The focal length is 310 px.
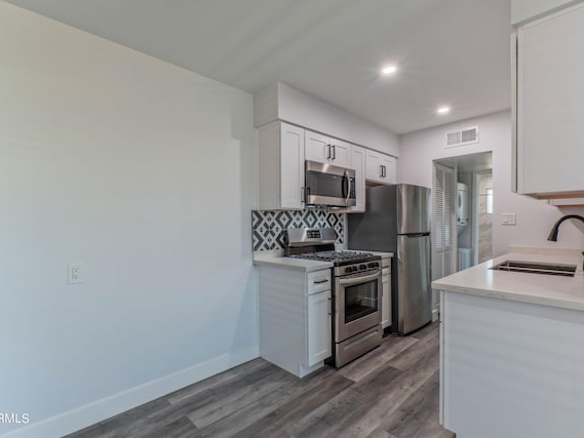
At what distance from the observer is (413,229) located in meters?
3.53

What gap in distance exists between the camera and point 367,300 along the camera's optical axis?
10.3 ft

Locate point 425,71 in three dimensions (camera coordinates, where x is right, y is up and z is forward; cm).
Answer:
(108, 119, 250)

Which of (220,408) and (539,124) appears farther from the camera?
(220,408)

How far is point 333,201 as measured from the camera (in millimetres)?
3184

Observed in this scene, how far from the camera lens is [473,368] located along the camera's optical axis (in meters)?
1.55

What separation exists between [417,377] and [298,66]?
8.85 ft

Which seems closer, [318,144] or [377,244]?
[318,144]

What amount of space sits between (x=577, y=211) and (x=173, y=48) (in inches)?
151

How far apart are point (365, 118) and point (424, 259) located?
1818mm

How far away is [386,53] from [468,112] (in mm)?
1760

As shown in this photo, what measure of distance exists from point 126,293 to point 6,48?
5.32 ft

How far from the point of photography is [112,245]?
2.07 m

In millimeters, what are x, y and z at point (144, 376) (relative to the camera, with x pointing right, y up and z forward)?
(-1080, -1154, 2205)

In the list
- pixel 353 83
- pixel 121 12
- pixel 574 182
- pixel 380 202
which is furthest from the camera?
pixel 380 202

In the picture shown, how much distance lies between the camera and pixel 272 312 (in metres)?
2.81

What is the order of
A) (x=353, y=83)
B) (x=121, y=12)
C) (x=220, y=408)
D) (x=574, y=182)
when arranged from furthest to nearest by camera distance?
(x=353, y=83), (x=220, y=408), (x=121, y=12), (x=574, y=182)

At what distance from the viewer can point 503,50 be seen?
2.23 meters

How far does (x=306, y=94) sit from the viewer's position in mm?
2950

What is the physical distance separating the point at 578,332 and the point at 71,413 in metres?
2.73

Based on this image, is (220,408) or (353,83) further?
(353,83)

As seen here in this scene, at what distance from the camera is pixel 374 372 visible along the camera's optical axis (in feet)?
8.61

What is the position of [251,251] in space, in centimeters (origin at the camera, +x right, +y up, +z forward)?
(-39, -32, 293)
